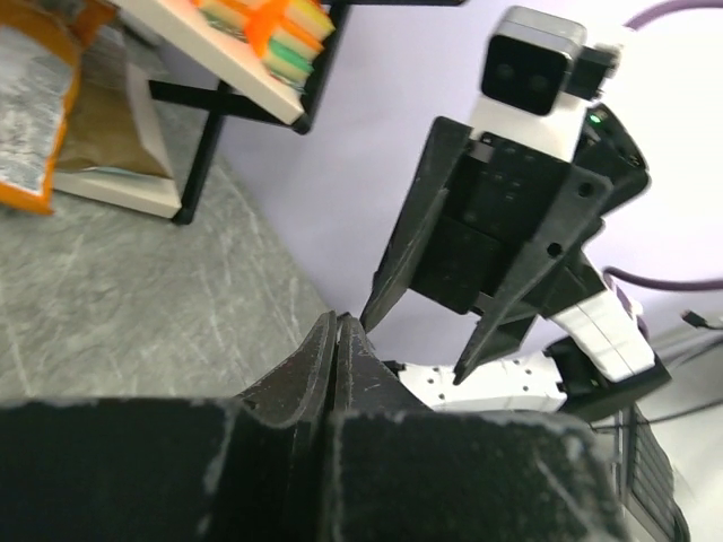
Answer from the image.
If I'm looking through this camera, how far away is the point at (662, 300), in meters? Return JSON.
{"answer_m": 0.717}
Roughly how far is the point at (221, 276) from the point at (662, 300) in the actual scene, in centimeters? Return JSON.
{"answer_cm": 69.4}
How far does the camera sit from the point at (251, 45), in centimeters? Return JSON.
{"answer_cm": 43.6}
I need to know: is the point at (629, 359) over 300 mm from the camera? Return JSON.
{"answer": true}
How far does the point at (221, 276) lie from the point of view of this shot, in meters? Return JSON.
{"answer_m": 0.598}
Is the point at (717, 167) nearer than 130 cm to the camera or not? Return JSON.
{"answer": true}
